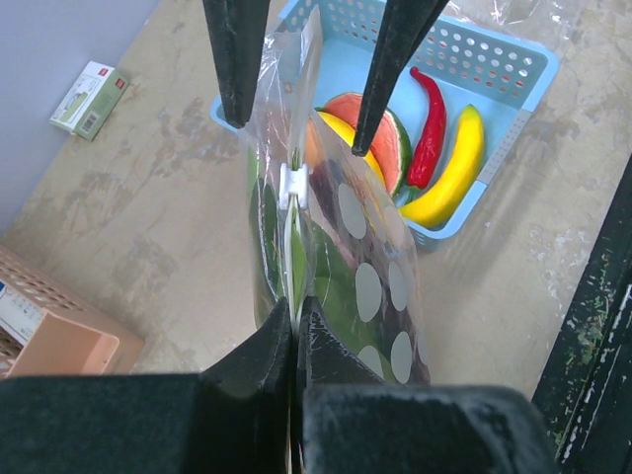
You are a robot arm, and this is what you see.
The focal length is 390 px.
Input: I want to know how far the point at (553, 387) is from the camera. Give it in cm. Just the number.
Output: 35.6
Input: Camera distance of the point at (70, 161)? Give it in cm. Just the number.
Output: 57.0
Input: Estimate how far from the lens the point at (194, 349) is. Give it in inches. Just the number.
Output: 17.2
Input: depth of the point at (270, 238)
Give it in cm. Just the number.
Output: 14.6
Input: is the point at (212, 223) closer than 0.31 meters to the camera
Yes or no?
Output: No.
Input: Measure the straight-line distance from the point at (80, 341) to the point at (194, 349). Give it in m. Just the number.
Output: 0.135
